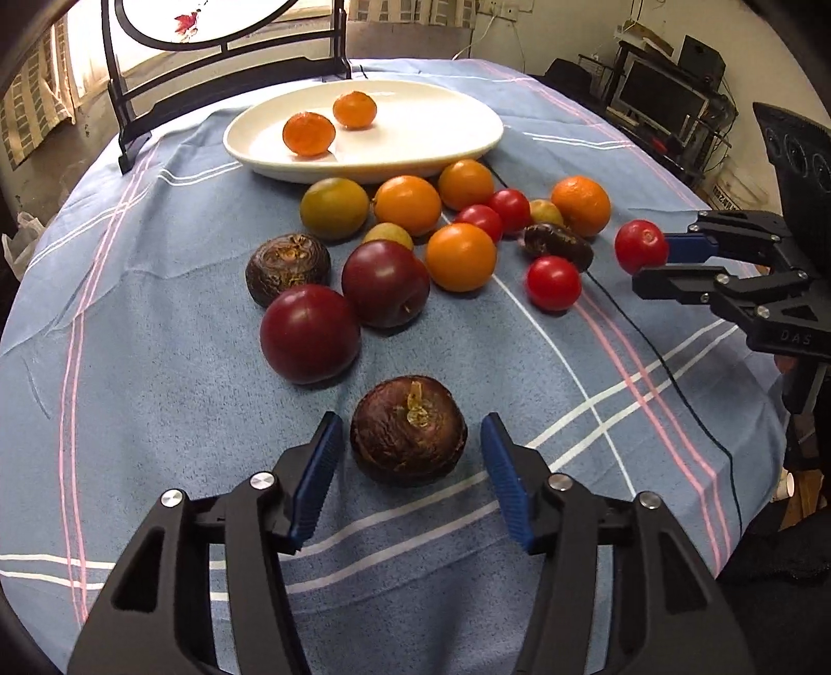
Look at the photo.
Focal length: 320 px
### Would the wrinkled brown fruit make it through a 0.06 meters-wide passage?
Yep.

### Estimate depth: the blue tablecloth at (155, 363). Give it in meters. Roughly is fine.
0.12 meters.

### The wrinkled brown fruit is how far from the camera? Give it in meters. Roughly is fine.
0.10 meters.

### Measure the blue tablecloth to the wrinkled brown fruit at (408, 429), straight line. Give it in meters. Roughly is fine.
0.13 meters.

